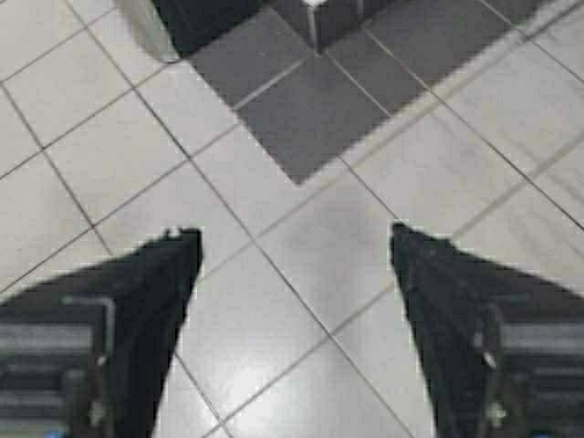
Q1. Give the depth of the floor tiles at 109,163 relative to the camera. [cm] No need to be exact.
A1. 142

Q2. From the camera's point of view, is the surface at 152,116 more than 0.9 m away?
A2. Yes.

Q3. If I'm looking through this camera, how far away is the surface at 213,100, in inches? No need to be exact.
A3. 58

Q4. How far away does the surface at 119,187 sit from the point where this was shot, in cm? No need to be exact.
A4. 139

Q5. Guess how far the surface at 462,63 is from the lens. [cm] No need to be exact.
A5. 143

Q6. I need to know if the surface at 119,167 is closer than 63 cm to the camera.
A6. No.

